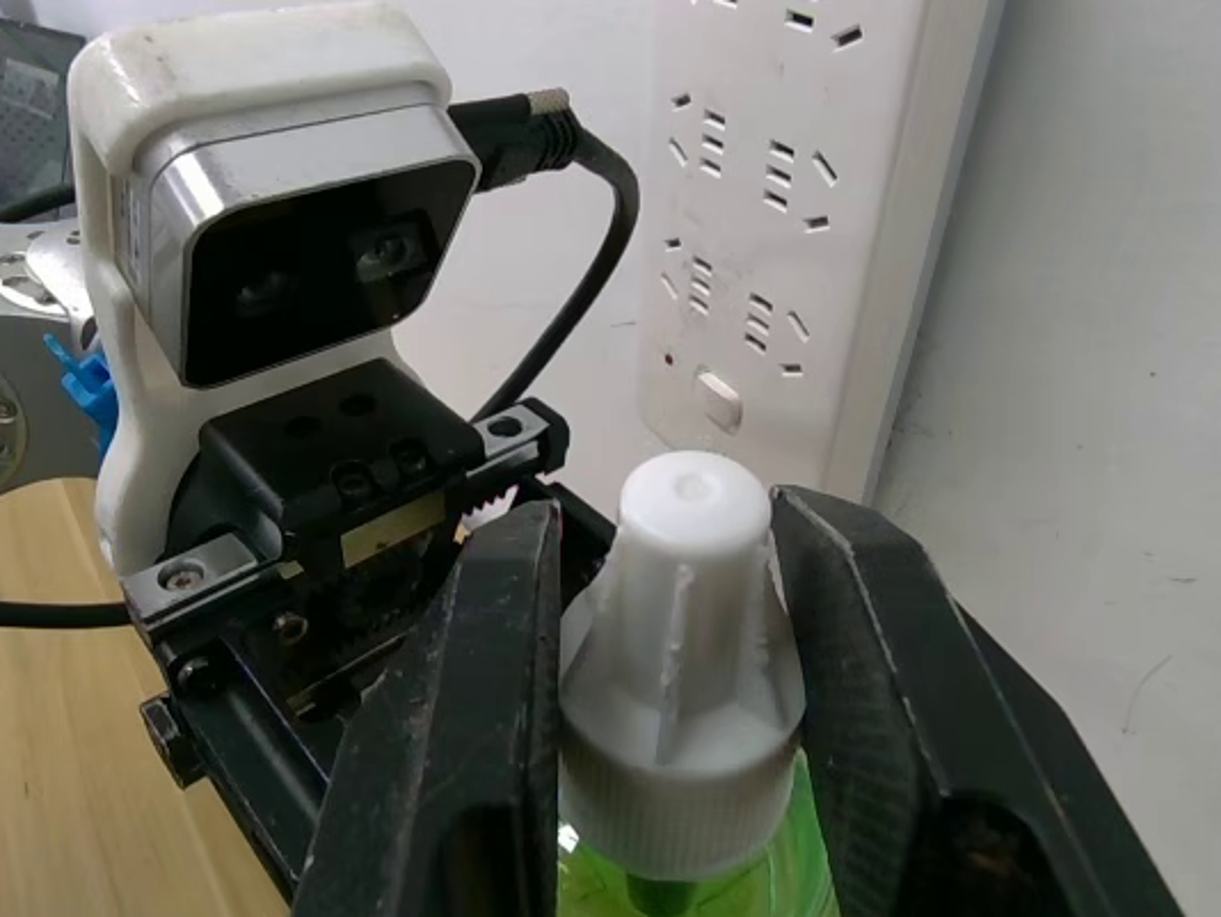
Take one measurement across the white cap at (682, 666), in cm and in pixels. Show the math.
Real span ≈ 4.3 cm
Opposite edges: (682, 453), (682, 879)
Span in the image = 879 − 453 = 426 px
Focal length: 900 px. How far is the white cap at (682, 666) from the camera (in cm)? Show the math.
Distance from the camera = focal length × real span ÷ span in the image = 900 × 4.3 ÷ 426 = 9.1 cm
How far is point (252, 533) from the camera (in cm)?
14.3
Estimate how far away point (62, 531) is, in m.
0.518
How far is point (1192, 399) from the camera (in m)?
0.194
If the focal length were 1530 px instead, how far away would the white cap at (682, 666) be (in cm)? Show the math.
Distance from the camera = focal length × real span ÷ span in the image = 1530 × 4.3 ÷ 426 = 15.4 cm
